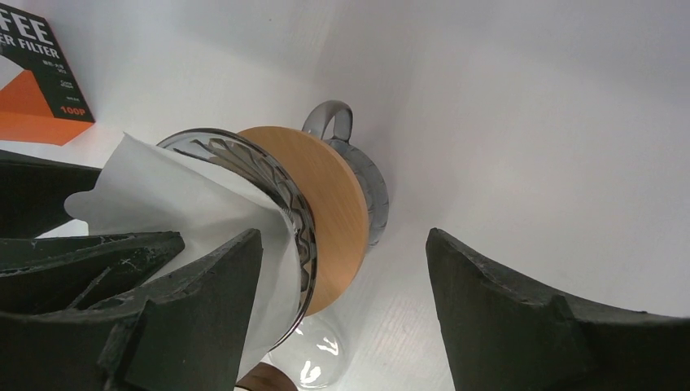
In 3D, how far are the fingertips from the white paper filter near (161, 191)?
8.4 cm
